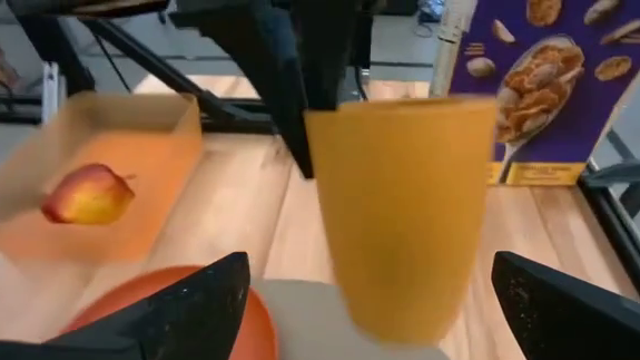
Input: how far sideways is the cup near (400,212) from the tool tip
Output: 1.0 centimeters right
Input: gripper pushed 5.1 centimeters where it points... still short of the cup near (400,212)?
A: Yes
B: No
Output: B
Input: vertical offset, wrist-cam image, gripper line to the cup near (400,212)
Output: 0.8 centimeters up
